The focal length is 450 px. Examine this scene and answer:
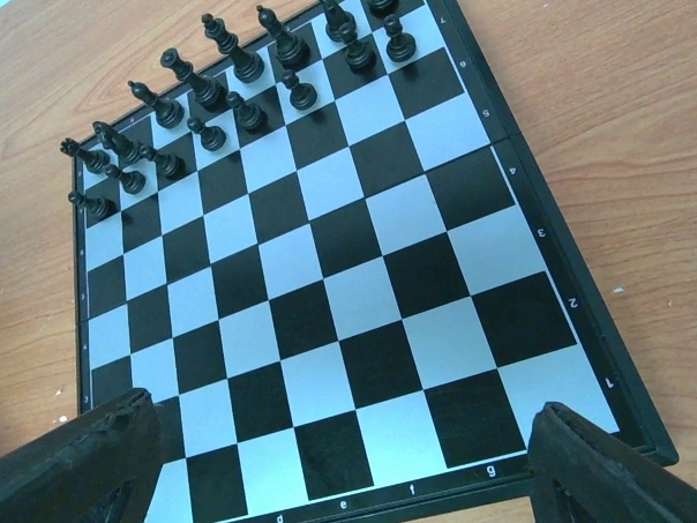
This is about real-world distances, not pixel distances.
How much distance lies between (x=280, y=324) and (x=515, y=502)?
0.418 ft

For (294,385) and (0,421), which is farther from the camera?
(0,421)

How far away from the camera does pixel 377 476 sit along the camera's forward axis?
7.39 inches

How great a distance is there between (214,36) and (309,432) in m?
0.213

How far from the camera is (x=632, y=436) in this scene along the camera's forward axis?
0.160m

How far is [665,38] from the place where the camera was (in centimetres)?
20.8

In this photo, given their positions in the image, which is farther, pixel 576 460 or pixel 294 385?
pixel 294 385

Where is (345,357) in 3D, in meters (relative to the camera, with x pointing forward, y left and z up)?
(0.207, 0.001, -0.044)

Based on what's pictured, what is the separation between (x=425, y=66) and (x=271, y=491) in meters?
0.220

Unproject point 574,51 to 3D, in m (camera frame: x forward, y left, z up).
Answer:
(0.222, -0.111, 0.104)

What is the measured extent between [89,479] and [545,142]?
0.219 meters

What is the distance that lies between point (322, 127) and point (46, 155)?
267 millimetres

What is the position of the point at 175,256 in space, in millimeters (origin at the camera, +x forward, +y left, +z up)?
(262, 101, 3)

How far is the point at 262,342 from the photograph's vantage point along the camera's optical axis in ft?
0.738

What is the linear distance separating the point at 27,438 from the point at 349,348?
0.793 feet

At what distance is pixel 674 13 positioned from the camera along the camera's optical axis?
0.687ft

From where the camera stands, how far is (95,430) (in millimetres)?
72

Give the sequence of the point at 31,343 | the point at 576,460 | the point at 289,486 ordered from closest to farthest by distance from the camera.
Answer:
the point at 576,460, the point at 289,486, the point at 31,343

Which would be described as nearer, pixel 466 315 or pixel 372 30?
pixel 466 315

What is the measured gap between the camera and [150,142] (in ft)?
0.980

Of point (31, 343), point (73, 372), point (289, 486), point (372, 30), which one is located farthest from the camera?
point (31, 343)

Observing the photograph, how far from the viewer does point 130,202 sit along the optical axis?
290mm

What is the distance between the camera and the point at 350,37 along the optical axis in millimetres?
234
